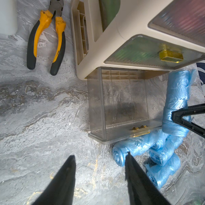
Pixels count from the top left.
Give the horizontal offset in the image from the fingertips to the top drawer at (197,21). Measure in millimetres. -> Just about 85 millimetres to the right.
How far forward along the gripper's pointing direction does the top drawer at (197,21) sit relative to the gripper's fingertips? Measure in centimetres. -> That'd be 6 centimetres.
